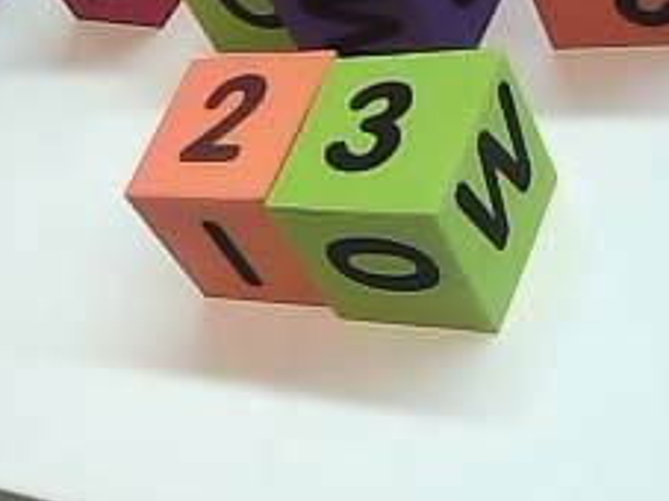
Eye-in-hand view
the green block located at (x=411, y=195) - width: 7.3 centimeters.
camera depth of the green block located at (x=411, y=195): 32.1 centimeters.
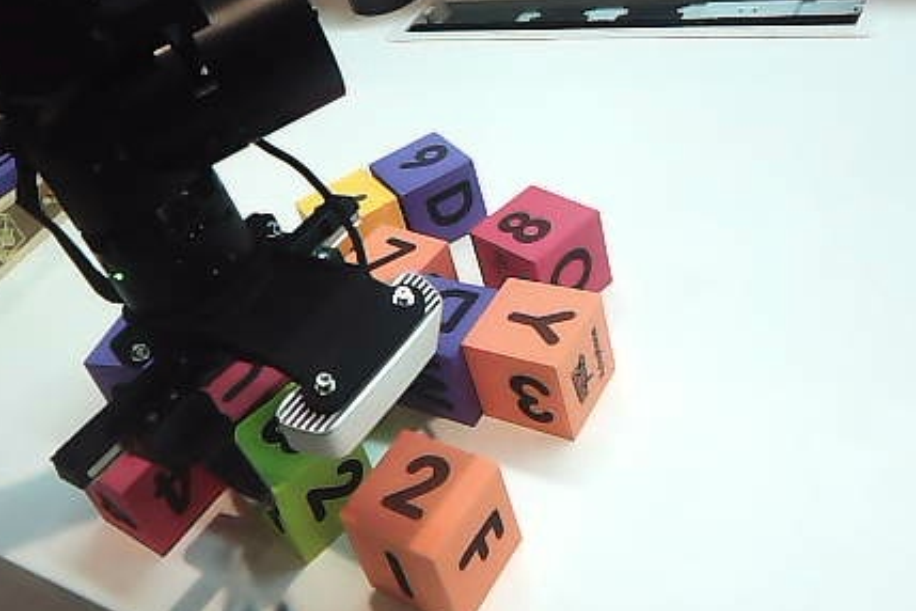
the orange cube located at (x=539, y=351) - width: 7.4 centimeters.
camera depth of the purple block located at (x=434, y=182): 58.2 centimeters.
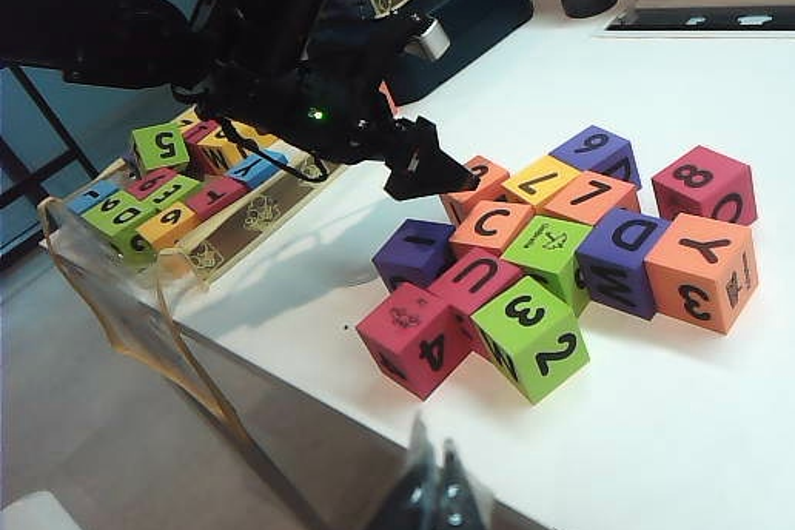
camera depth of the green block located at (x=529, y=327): 44.1 centimeters.
